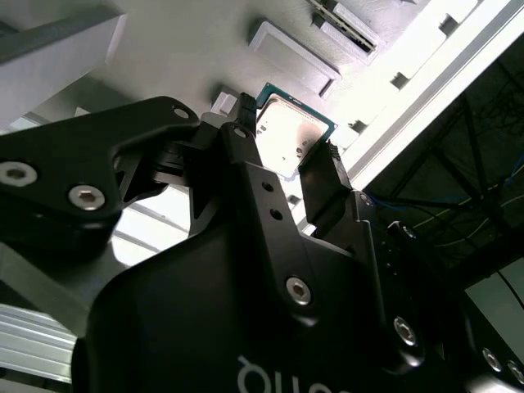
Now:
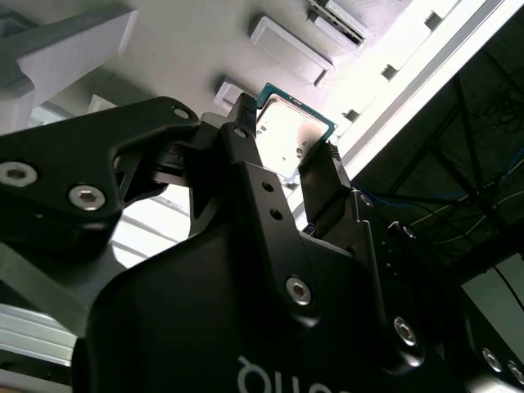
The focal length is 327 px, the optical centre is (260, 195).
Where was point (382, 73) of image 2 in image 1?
[392, 81]
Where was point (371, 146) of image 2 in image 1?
[379, 158]
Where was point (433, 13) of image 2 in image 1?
[449, 17]
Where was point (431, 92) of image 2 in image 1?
[445, 102]
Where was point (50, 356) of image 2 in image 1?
[42, 371]
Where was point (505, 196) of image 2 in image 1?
[508, 198]
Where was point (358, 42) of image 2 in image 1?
[368, 50]
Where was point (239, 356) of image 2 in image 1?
on the gripper
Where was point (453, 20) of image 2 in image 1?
[471, 26]
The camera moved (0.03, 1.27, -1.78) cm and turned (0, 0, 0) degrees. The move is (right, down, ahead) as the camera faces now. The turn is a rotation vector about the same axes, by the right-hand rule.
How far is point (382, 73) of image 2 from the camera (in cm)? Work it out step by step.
In image 1: (392, 81)
Lens distortion: small
Without the rotation = (392, 81) rotated by (0, 0, 0) degrees = (392, 81)
Shift in x = 392 - 382 = 10 px
Pixels from centre = 392 - 260 = 132 px
Depth = (focal length * move right - pixels from centre * move ahead) / shift = (327 * 0.03 - 132 * (-1.78)) / 10 = (9.81 - (-234.96)) / 10 = 244.77 / 10 = 24.5 cm
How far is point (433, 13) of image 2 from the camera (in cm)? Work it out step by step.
In image 1: (449, 17)
Lens distortion: small
Without the rotation = (449, 17) rotated by (0, 0, 0) degrees = (449, 17)
Shift in x = 449 - 433 = 16 px
Pixels from centre = 449 - 260 = 189 px
Depth = (focal length * move right - pixels from centre * move ahead) / shift = (327 * 0.03 - 189 * (-1.78)) / 16 = (9.81 - (-336.42)) / 16 = 346.23 / 16 = 21.6 cm
